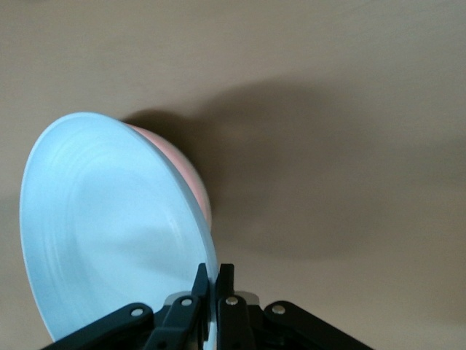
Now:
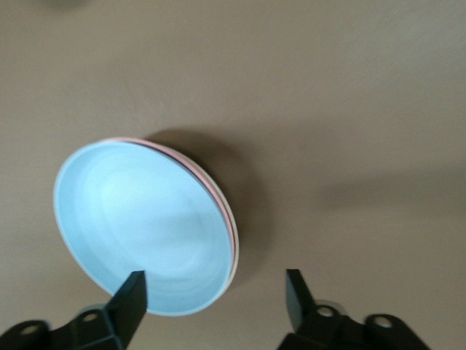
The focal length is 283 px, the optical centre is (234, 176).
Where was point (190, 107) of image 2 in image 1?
[162, 90]
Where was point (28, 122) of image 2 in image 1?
[13, 102]
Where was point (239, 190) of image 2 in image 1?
[208, 166]
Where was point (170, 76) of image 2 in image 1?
[141, 60]
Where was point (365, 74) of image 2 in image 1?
[315, 62]
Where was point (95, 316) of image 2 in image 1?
on the gripper
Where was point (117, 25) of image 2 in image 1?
[89, 10]
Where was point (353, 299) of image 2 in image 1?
[308, 259]
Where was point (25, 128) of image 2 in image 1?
[11, 108]
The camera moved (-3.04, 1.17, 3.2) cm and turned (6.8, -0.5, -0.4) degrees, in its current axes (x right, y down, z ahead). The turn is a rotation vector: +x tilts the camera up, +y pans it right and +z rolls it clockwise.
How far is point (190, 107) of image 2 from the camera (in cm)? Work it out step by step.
Same point in image 1: (162, 90)
Lens distortion: small
Without the rotation = (162, 90) rotated by (-6.8, 0.5, 0.4) degrees = (167, 125)
Disparity in x = 167 - 190 = -23 px
Pixels from centre = 167 - 234 = -67 px
Depth = (focal length * move right - pixels from centre * move ahead) / disparity = (283 * (-3.04) - (-67) * 3.2) / (-23) = (-860.32 - (-214.4)) / (-23) = -645.92 / (-23) = 28.1 cm
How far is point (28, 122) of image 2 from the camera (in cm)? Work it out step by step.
Same point in image 1: (13, 102)
Lens distortion: small
Without the rotation = (13, 102) rotated by (-6.8, 0.5, 0.4) degrees = (22, 136)
Disparity in y = 136 - 122 = 14 px
Pixels from centre = 136 - 176 = -40 px
Depth = (focal length * move down - pixels from centre * move ahead) / disparity = (283 * 1.17 - (-40) * 3.2) / 14 = (331.11 - (-128)) / 14 = 459.11 / 14 = 32.8 cm
